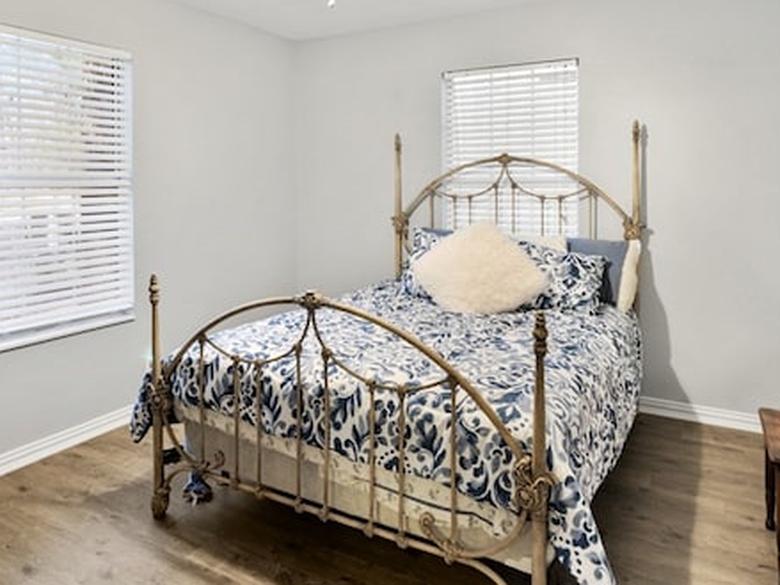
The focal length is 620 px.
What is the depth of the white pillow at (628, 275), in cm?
337.1
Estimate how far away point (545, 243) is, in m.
3.541
